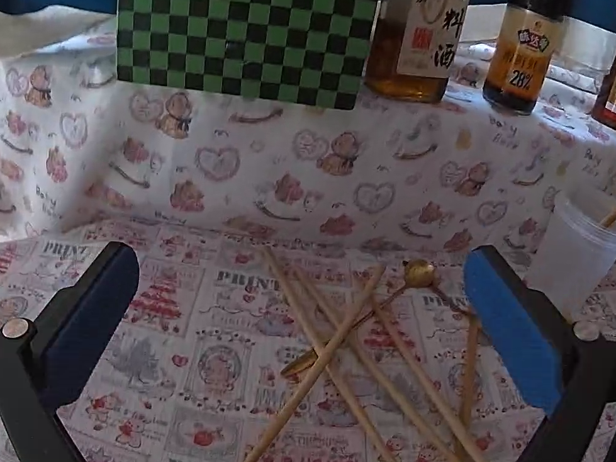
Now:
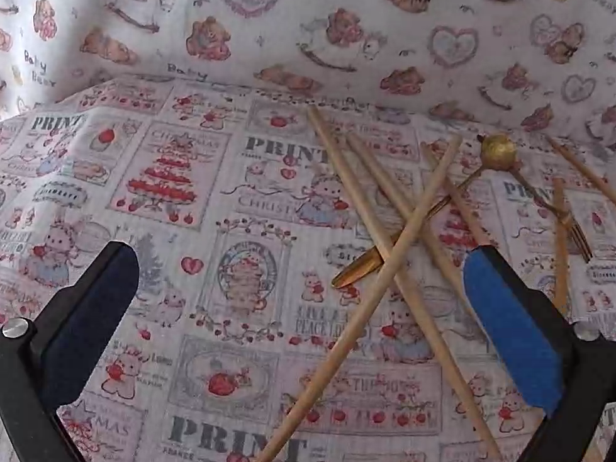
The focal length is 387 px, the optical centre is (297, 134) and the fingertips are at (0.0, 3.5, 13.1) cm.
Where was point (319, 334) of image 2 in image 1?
[271, 406]
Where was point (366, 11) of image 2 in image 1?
[304, 176]
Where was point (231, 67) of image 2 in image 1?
[205, 217]
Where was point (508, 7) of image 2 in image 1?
[418, 162]
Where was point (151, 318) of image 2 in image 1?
[152, 394]
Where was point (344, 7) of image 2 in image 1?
[288, 173]
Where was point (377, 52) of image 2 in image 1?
[315, 206]
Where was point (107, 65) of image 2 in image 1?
[106, 207]
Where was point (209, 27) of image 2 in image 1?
[188, 187]
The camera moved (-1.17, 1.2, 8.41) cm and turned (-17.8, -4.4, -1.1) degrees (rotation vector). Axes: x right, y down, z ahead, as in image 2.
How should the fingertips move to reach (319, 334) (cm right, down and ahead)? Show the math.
Match in image 1: (271, 406)
Lens distortion: too large to triangulate
Depth by eye ~ 15.6 cm
Right of the camera ~ 1.0 cm
Down from the camera ~ 8.9 cm
Offset = (right, down, depth) - fingertips = (1.0, 8.9, 15.6) - (0.0, 3.5, 13.1) = (1.0, 5.4, 2.5) cm
Is that point where the fingertips would close? no
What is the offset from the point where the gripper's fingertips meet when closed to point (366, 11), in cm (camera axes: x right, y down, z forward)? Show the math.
Match in image 1: (304, 176)
Lens distortion: too large to triangulate
Depth by eye ~ 22.4 cm
Right of the camera ~ 4.2 cm
Down from the camera ~ -7.5 cm
Offset = (right, down, depth) - fingertips = (4.2, -7.5, 22.4) - (0.0, 3.5, 13.1) = (4.2, -11.0, 9.3) cm
Is that point where the fingertips would close? no
